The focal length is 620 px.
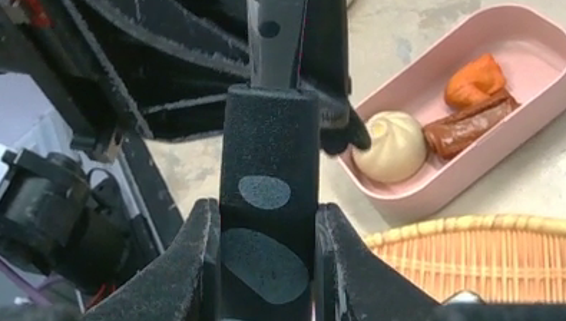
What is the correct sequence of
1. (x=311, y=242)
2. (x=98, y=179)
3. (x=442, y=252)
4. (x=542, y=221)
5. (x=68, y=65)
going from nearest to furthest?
(x=311, y=242) → (x=68, y=65) → (x=542, y=221) → (x=442, y=252) → (x=98, y=179)

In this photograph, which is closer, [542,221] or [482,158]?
[542,221]

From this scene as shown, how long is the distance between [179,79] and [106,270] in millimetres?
364

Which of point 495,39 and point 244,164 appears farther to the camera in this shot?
point 495,39

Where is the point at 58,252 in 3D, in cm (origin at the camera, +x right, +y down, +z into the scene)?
(-18.1, 7.4, 50.6)

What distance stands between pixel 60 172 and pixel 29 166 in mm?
24

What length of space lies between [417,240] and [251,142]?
0.329m

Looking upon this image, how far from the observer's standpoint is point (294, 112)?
0.408 feet

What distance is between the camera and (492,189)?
1.489 ft

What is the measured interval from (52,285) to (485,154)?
40.0 cm

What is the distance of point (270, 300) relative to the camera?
12.3cm

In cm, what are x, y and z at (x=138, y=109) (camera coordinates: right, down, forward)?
(-5.4, -1.9, 23.3)

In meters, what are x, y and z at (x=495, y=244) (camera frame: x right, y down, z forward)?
(0.139, 0.054, 0.413)

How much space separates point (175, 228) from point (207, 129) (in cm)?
35.8

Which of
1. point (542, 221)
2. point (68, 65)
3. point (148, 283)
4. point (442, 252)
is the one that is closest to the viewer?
point (148, 283)

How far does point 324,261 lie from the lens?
0.097 m

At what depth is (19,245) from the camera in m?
0.486

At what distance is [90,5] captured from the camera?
0.610 ft

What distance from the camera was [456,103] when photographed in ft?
1.592

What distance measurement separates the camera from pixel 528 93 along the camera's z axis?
0.477 m

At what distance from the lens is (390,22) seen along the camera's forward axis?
1.955 feet

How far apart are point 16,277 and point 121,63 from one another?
1.208 feet

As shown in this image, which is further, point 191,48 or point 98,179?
point 98,179
